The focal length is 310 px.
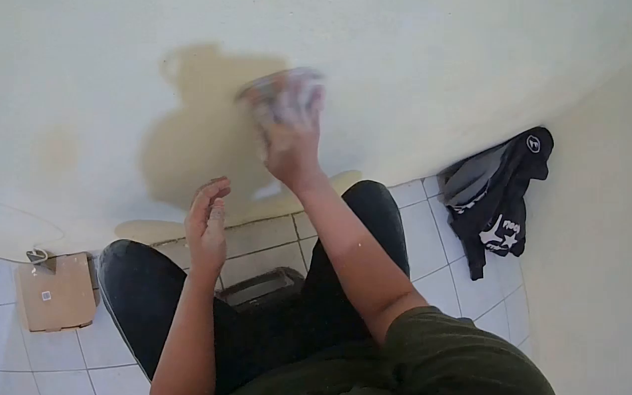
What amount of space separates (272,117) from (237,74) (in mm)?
86

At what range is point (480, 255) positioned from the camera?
3.886ft

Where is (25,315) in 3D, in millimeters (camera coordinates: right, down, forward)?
(-974, 428, 631)

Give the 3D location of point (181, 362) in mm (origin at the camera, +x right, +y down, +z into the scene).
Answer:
(-178, 235, 354)

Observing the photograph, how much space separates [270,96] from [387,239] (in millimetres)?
395

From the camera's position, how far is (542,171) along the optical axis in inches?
38.86

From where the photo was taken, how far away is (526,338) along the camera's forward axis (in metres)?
1.239

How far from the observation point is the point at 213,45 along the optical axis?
0.251m

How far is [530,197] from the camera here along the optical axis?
1086mm

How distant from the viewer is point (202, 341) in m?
0.377

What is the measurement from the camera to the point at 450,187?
1.170m

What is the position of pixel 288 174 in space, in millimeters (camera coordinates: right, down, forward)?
(-38, -32, 421)

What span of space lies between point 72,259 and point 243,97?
87.9cm

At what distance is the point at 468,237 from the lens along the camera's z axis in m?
1.179

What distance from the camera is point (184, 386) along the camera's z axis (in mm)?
340

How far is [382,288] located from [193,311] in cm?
26.7

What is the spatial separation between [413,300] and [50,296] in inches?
41.82
